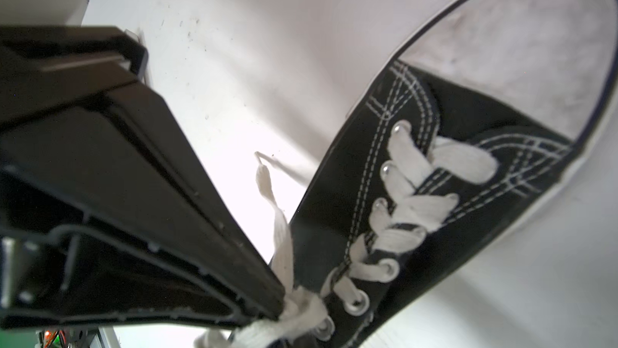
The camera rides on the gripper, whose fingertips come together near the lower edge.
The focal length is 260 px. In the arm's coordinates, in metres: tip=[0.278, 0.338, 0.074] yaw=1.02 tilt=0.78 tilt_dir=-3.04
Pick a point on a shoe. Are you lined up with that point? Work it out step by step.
Shoe: pixel (473, 128)
Spot straight below the gripper: (286, 335)
Error right in the picture ≈ 0.063 m
Error up in the picture ≈ 0.070 m
Picture right, in the arm's axes = (cos(yaw), sin(yaw)) = (cos(1.02), sin(1.02)) = (0.523, 0.852)
Picture up, in the arm's axes = (-sin(yaw), cos(yaw)) = (-0.852, 0.523)
Move = error right · picture right + error up · picture up = 0.063 · (0.523, 0.852) + 0.070 · (-0.852, 0.523) = (-0.027, 0.090) m
Target = tip + move = (0.278, 0.338) + (-0.027, 0.090) = (0.251, 0.428) m
Length of the move = √((-0.027)² + 0.090²) = 0.094 m
Lined up (within 0.02 m)? 0.094 ≥ 0.02, so no
